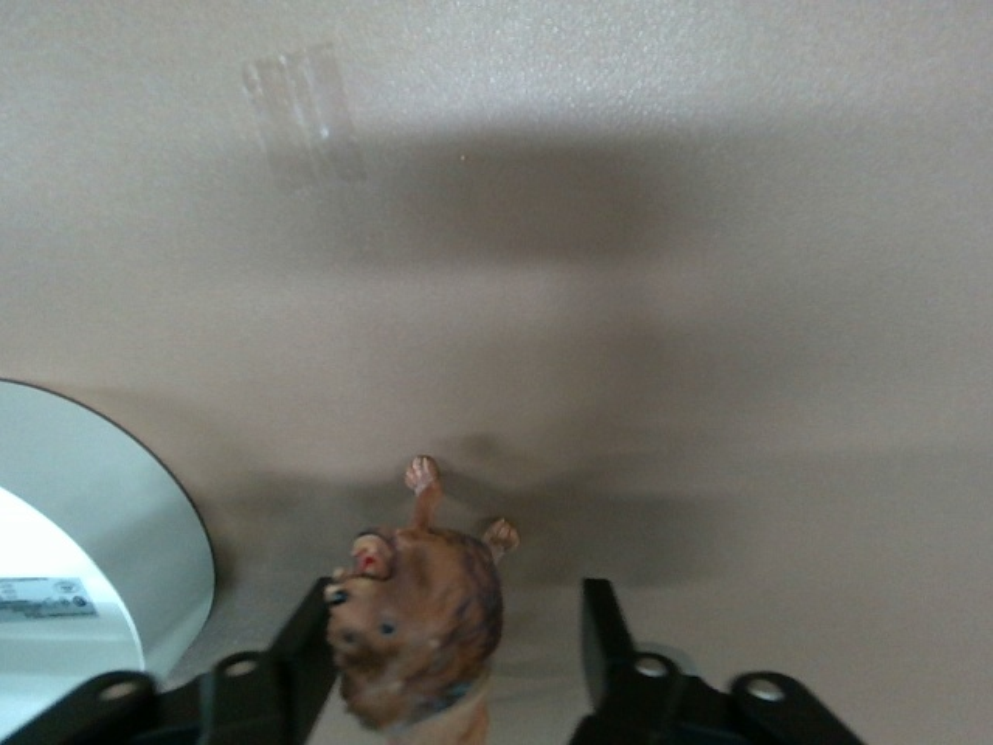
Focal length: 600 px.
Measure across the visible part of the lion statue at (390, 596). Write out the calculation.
Physical size ≈ 3.7 cm
Edge pixels: (326, 586), (503, 615)
Apparent size = √((503 − 326)² + (615 − 586)²) = 179 px
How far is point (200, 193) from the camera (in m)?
0.146
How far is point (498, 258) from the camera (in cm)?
14.6
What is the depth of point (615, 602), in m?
0.141
